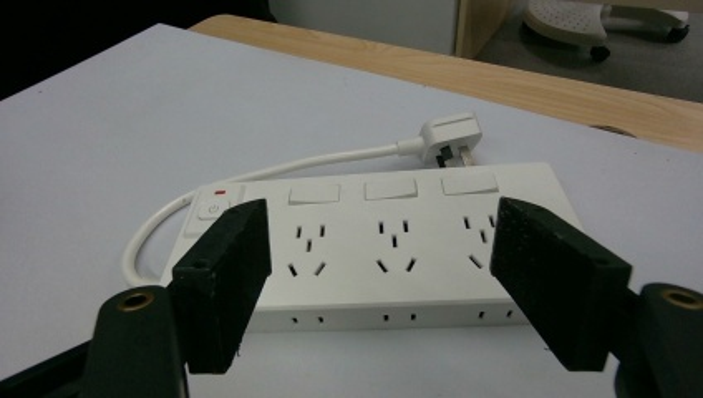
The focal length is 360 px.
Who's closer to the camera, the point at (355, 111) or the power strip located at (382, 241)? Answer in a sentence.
Between the point at (355, 111) and the power strip located at (382, 241), the one closer to the camera is the power strip located at (382, 241).
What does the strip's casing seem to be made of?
It seems to be made of white plastic.
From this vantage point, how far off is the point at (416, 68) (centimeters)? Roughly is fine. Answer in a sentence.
The distance between the lens and the point at (416, 68) is 38 centimetres.
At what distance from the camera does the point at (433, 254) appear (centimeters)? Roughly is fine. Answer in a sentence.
The range from the camera to the point at (433, 254) is 17 centimetres.
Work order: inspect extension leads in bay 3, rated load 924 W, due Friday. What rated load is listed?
924 W
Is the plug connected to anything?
No, unplugged
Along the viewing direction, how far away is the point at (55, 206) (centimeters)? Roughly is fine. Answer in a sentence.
The distance between the lens and the point at (55, 206) is 27 centimetres.
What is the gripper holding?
The gripper doesn't appear to be holding anything; its jaws are open.
